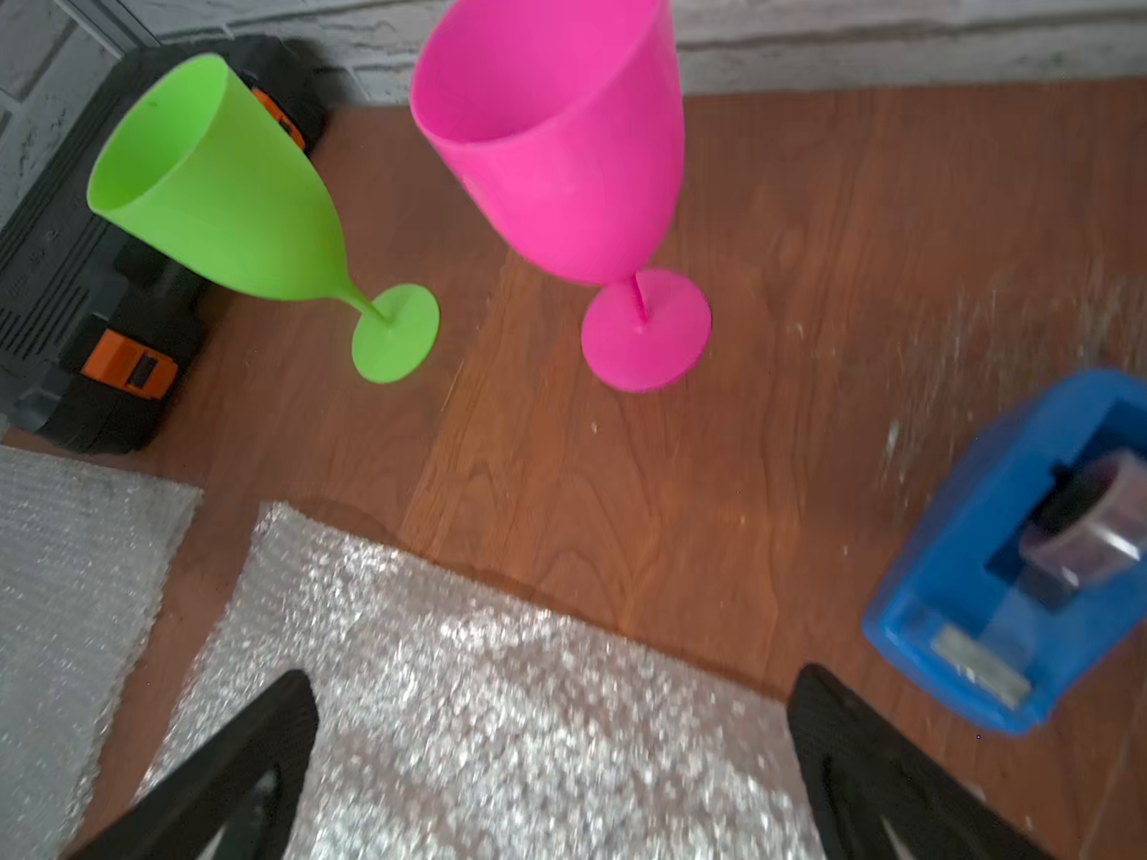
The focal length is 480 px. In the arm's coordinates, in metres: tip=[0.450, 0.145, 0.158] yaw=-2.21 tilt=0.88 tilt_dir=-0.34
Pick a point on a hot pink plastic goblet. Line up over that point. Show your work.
Hot pink plastic goblet: pixel (538, 87)
Going straight down, the gripper lands at: (665, 654)
Error right in the image ≈ -0.017 m
Error up in the image ≈ 0.194 m
Image right, in the arm's axes = (cos(yaw), sin(yaw)) = (cos(-2.21), sin(-2.21)) = (-0.597, -0.803)
Image up, in the arm's axes = (-sin(yaw), cos(yaw)) = (0.803, -0.597)
Move = error right * image right + error up * image up = -0.017 * (-0.597, -0.803) + 0.194 * (0.803, -0.597) = (0.166, -0.102) m
New position = tip + move = (0.450, 0.145) + (0.166, -0.102) = (0.616, 0.043) m
Length of the move = sqrt(0.166^2 + (-0.102)^2) = 0.195 m
Already lined up (within 0.02 m)? 0.195 >= 0.02, so no
